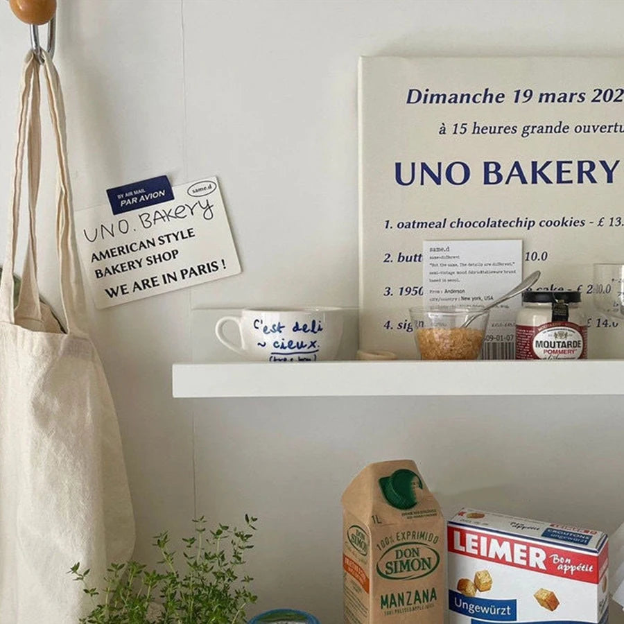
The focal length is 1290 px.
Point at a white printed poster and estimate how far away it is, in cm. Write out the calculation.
Pixel: (155, 240)
Edge pixels: (80, 258), (227, 223)
Span in the image = sqrt((227 - 80)**2 + (258 - 223)**2) = 151 px
True span ~ 16.7 cm
Distance = focal length * true span / span in the image = 1290 * 16.7 / 151 = 142.7 cm
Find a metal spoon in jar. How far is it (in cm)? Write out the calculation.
Pixel: (505, 297)
Edge pixels: (461, 326), (541, 273)
Span in the image = sqrt((541 - 461)**2 + (326 - 273)**2) = 96 px
True span ~ 10.2 cm
Distance = focal length * true span / span in the image = 1290 * 10.2 / 96 = 137.1 cm
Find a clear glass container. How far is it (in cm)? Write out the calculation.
Pixel: (448, 332)
Edge pixels: (414, 331), (484, 334)
Span in the image = sqrt((484 - 414)**2 + (334 - 331)**2) = 70 px
True span ~ 7.4 cm
Distance = focal length * true span / span in the image = 1290 * 7.4 / 70 = 136.4 cm
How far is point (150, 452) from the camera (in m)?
1.449
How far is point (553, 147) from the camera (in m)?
1.419
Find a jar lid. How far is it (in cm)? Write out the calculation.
Pixel: (551, 296)
Edge pixels: (522, 296), (579, 296)
Span in the image = 579 - 522 = 57 px
True span ~ 6.0 cm
Distance = focal length * true span / span in the image = 1290 * 6.0 / 57 = 135.8 cm
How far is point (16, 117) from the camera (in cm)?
140.2
